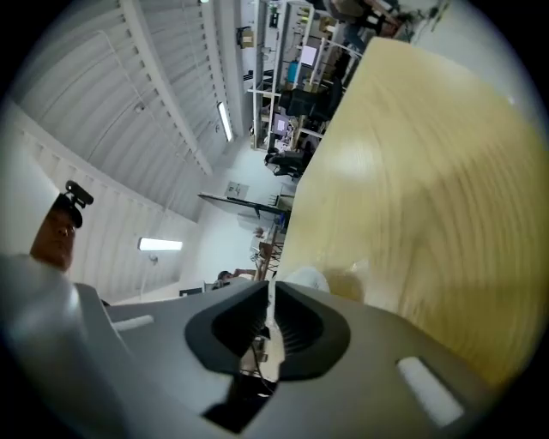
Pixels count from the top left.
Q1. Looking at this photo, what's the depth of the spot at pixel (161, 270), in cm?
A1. Roughly 233.3 cm from the viewpoint.

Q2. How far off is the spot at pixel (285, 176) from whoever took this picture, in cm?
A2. Around 368.8 cm.

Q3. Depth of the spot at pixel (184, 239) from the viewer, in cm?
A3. About 314.6 cm from the camera.

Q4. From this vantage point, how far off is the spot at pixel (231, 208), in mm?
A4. Somewhere near 1918 mm.

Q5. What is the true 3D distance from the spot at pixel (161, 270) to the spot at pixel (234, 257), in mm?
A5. Around 1805 mm, point to point.

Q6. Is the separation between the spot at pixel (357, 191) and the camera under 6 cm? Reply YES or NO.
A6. NO.

